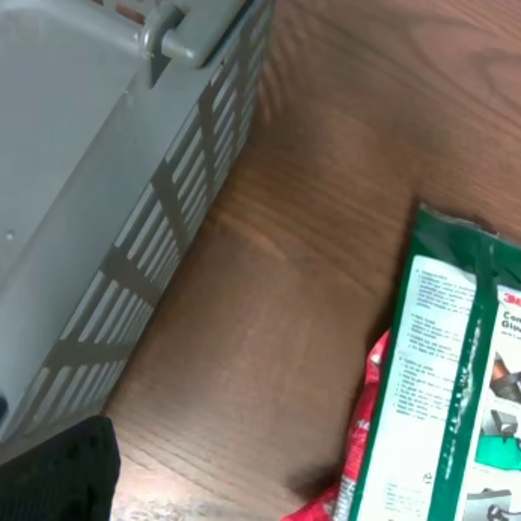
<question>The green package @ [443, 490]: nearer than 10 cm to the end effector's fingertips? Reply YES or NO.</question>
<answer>NO</answer>
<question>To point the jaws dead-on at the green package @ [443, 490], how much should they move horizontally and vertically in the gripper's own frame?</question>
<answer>right 7.7 cm / down 20.6 cm</answer>
